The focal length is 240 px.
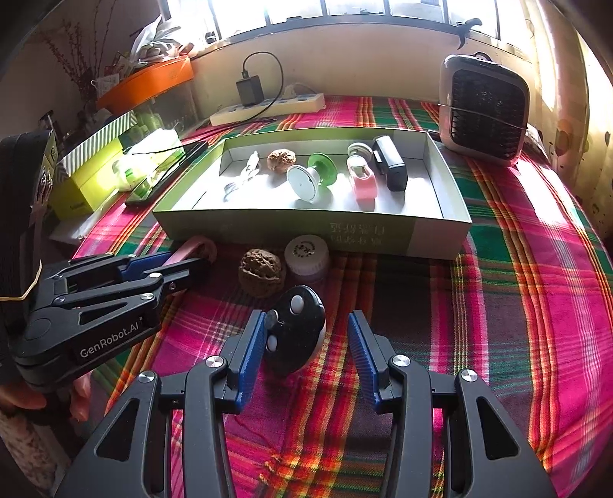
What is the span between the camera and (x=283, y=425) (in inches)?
3.80

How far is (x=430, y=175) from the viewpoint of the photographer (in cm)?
20.0

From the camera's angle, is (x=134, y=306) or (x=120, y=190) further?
(x=120, y=190)

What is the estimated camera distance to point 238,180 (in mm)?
230

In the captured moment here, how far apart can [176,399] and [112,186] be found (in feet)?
1.653

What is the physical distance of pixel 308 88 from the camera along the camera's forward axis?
44.6cm

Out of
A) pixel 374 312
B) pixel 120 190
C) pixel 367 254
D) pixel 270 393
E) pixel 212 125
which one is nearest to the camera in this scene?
pixel 270 393

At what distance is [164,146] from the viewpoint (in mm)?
336

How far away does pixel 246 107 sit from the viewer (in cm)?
42.9

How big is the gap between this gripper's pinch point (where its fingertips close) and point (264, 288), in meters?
0.031

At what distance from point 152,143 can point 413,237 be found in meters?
0.436

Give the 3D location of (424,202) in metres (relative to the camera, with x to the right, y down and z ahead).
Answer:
(0.103, -0.047, 0.180)

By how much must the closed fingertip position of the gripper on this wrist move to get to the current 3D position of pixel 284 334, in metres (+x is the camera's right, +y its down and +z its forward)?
(-0.011, 0.000, -0.023)

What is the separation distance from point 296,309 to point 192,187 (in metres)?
0.188

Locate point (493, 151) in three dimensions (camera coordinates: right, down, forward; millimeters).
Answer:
(228, -127, 195)

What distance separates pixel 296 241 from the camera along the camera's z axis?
0.149 metres

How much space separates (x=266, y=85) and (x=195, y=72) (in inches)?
8.80

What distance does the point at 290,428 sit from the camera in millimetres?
95

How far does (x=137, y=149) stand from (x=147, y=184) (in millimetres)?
75

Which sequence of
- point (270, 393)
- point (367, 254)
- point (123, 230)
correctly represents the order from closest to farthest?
point (270, 393) → point (367, 254) → point (123, 230)

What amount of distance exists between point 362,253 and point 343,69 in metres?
0.503

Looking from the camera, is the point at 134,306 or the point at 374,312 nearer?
the point at 134,306

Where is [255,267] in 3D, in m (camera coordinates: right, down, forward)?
(-0.028, 0.006, 0.134)

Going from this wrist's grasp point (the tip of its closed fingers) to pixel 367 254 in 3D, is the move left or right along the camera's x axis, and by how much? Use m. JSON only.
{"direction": "right", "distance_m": 0.042}

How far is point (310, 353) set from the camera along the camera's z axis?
0.098m

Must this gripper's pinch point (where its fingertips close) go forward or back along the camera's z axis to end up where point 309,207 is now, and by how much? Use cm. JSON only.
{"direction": "forward", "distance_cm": 6.7}

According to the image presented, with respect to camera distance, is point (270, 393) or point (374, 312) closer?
point (270, 393)
